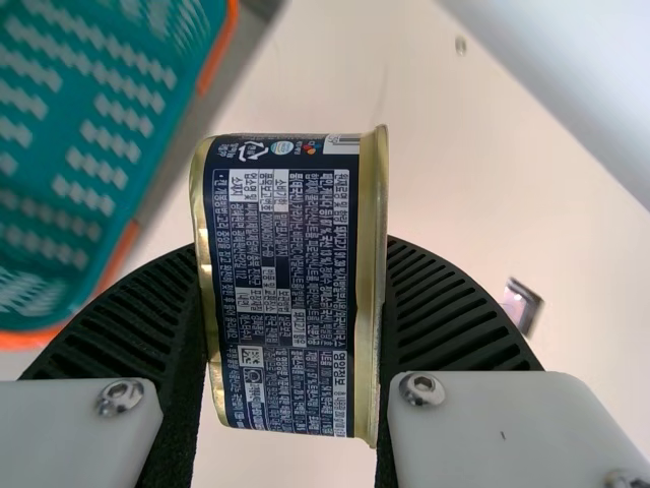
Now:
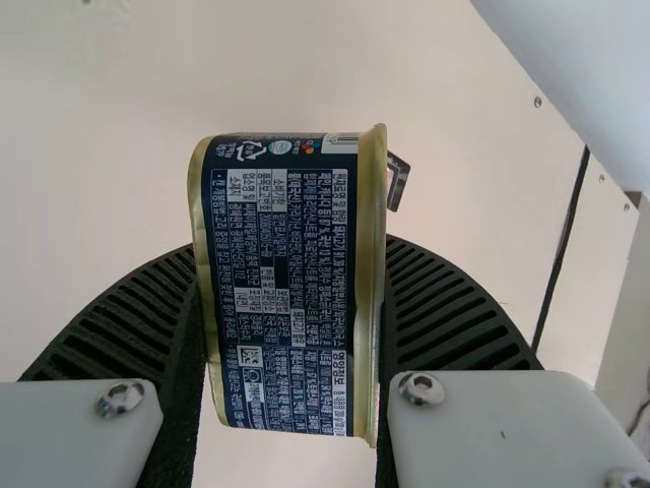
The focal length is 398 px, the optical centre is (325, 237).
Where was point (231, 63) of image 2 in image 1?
[421, 206]
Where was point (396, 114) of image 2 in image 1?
[526, 244]
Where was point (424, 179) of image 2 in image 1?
[540, 294]
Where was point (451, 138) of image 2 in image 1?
[566, 263]
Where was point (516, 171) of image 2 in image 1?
[619, 292]
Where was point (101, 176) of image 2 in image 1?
hidden
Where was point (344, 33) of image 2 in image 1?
[497, 184]
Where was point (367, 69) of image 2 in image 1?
[509, 210]
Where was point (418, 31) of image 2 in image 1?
[552, 181]
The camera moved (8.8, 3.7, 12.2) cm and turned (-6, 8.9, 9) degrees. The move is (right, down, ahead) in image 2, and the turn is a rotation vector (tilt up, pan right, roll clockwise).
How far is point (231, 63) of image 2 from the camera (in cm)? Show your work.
In image 1: (421, 206)
Lens distortion: small
With the camera's turn undone = (421, 206) rotated by (6, -8.9, -9) degrees = (349, 155)
Shift in x = 349 - 231 = 118 px
Pixels from centre = 349 - 325 = 24 px
Depth = (focal length * move right - pixels from centre * move ahead) / shift = (398 * 8.8 - 24 * 12.2) / 118 = (3502.4 - 292.8) / 118 = 3209.6 / 118 = 27.2 cm
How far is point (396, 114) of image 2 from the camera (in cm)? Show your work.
In image 1: (526, 244)
Lens distortion: small
With the camera's turn undone = (526, 244) rotated by (6, -8.9, -9) degrees = (450, 178)
Shift in y = 178 - 114 = 64 px
Pixels from centre = 178 - 237 = -59 px
Depth = (focal length * move down - pixels from centre * move ahead) / shift = (398 * 3.7 - (-59) * 12.2) / 64 = (1472.6 - (-719.8)) / 64 = 2192.4 / 64 = 34.3 cm
